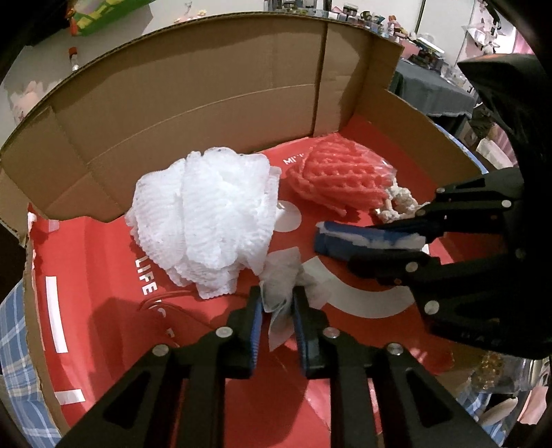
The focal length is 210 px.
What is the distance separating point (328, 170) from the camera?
5.54 inches

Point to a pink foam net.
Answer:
(338, 176)

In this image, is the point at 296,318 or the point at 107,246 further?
the point at 107,246

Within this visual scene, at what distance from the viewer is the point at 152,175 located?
3.69 inches

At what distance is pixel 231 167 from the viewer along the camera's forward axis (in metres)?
0.10

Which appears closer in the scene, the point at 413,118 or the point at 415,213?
the point at 415,213

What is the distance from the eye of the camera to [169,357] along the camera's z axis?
0.06 m

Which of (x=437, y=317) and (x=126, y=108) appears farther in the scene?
(x=126, y=108)

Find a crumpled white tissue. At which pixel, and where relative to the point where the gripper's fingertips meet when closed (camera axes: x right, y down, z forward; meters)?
(281, 276), offset (0.003, -0.012, -0.004)

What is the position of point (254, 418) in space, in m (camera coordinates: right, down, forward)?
(-0.014, 0.113, 0.096)

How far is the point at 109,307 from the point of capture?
11.5cm

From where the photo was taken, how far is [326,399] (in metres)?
0.10

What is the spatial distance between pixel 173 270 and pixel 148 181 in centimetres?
5.0

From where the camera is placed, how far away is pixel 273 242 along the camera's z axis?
15.5 centimetres

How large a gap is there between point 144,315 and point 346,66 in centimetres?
27.9

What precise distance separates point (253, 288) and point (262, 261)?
1.7 cm

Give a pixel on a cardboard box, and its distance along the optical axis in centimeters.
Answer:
(193, 103), 12.3 centimeters

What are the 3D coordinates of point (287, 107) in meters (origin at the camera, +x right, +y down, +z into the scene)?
(0.010, -0.122, 0.168)

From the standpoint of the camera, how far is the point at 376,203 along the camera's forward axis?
145 millimetres

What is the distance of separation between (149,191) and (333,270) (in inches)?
5.02
